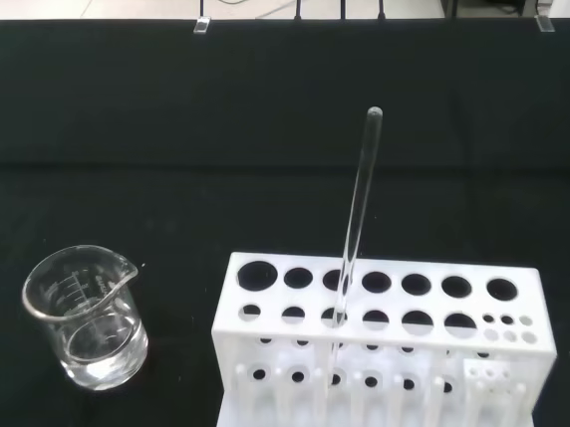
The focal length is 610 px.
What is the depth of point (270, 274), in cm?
46.1
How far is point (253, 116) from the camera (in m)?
0.735
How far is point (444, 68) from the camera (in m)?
0.802
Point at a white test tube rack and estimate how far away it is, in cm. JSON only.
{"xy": [384, 339], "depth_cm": 40.3}
